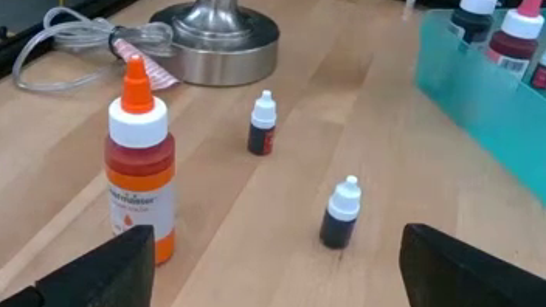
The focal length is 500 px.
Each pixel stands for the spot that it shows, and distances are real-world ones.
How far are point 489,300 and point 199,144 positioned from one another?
1.037 feet

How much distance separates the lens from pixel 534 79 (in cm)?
52.9

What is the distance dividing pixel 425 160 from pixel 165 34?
0.787 feet

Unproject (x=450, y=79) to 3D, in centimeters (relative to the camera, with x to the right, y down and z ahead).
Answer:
(15.4, -6.4, 45.1)

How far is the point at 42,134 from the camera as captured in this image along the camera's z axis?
0.365m

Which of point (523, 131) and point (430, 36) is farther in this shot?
point (430, 36)

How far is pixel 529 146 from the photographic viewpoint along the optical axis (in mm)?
374

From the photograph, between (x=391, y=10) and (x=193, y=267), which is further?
(x=391, y=10)

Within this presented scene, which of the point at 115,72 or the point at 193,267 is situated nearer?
the point at 193,267

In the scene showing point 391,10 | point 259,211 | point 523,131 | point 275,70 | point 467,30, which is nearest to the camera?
point 259,211

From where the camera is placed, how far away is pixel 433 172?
0.390 m

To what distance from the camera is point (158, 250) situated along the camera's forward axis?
27.0 cm

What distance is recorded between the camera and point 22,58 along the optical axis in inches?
16.99

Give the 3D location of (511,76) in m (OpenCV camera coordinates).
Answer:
(0.174, -0.056, 0.382)

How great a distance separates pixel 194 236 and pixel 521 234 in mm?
217

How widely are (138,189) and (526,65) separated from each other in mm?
331

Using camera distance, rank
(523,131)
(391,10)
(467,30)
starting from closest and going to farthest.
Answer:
(523,131) → (467,30) → (391,10)

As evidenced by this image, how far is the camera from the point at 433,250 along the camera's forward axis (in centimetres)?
9.4

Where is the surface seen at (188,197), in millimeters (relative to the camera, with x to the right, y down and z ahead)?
(-57, 29, 330)

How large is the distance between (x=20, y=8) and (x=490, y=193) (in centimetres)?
299.9

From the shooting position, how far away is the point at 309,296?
27.8 centimetres

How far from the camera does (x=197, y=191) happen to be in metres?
0.338

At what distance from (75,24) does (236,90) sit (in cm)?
16.4
